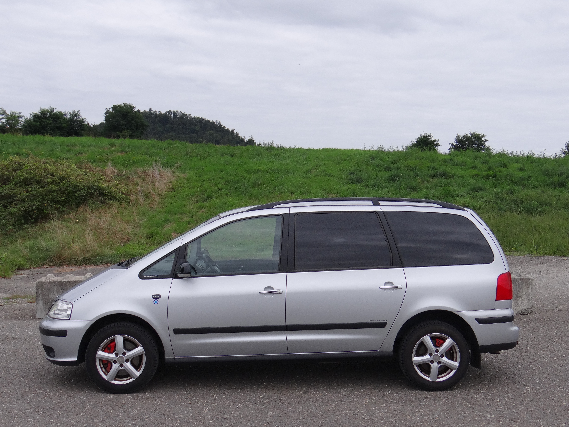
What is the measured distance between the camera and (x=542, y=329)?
6.48 meters

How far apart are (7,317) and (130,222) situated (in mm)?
10885

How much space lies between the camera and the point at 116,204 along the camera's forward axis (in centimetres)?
1919

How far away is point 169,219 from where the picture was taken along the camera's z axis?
19.1 meters

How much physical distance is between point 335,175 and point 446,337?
66.2 feet

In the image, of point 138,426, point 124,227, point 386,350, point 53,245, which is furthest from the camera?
point 124,227

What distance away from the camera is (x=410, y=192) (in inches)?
879

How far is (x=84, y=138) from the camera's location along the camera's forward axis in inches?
1220

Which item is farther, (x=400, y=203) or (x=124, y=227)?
(x=124, y=227)

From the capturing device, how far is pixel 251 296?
4.30 metres

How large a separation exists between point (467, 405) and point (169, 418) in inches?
99.1

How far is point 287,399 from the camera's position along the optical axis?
166 inches

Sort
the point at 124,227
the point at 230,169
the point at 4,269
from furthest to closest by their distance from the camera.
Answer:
1. the point at 230,169
2. the point at 124,227
3. the point at 4,269

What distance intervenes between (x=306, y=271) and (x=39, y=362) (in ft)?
10.9

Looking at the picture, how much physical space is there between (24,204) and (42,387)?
49.1 ft

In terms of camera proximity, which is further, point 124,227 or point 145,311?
point 124,227

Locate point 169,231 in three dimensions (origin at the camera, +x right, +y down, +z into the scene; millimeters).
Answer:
(-4348, 665, 17844)

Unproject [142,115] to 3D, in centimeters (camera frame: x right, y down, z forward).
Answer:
(-1766, -1209, 5862)

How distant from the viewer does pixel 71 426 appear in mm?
3678

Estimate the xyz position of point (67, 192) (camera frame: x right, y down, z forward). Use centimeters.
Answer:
(-844, -80, 1839)

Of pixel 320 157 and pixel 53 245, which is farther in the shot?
pixel 320 157

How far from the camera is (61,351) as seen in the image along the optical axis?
435 cm

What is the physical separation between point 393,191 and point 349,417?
1914cm
